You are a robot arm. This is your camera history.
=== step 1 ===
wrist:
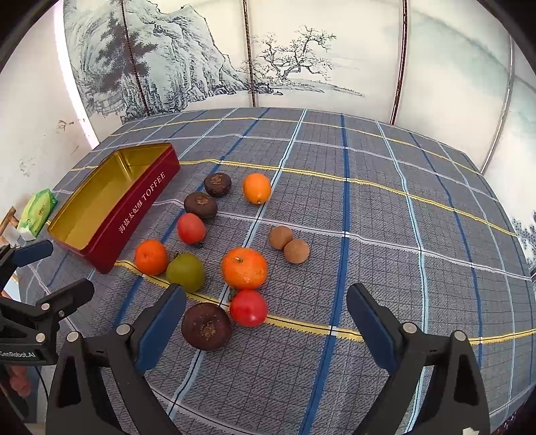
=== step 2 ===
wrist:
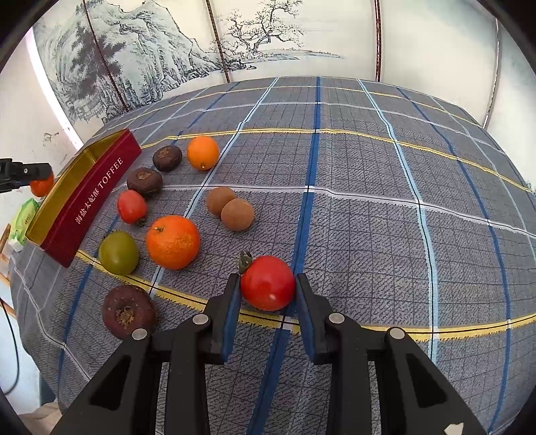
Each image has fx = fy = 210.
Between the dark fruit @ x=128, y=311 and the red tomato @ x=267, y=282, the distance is 10 centimetres.
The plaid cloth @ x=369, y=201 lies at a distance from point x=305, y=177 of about 6 centimetres.
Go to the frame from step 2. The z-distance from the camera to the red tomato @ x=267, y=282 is 10 centimetres.
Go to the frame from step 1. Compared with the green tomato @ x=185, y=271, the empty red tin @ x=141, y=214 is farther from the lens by 9 centimetres.
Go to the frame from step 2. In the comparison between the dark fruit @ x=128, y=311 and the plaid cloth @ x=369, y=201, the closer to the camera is the dark fruit.
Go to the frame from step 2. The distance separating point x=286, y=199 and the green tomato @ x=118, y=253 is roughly 15 centimetres.
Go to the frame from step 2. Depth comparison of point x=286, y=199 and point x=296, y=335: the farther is point x=286, y=199.
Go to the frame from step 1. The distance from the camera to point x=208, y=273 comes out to 20 centimetres.
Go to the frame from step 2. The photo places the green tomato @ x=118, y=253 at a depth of 13 centimetres.
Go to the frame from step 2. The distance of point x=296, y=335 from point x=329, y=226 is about 8 centimetres.
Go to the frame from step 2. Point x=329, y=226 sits 15 centimetres from the camera.
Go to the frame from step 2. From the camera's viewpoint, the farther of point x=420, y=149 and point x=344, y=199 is point x=420, y=149.
